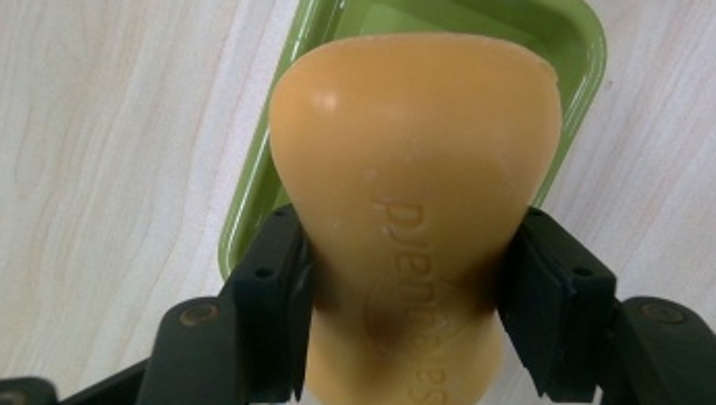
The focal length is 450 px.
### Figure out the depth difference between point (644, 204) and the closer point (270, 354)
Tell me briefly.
The front-to-back separation from point (270, 354) back to point (644, 204) is 0.102 m.

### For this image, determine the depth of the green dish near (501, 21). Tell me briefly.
Measured from the camera, the green dish near (501, 21) is 0.149 m away.

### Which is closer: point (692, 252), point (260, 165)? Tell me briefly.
For point (692, 252) versus point (260, 165), closer to the camera is point (260, 165).

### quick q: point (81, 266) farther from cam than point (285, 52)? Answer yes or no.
yes

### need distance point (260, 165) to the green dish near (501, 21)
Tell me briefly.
The distance from point (260, 165) to the green dish near (501, 21) is 0.092 m.

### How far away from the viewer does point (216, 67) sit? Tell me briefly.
Point (216, 67) lies at roughly 0.170 m from the camera.

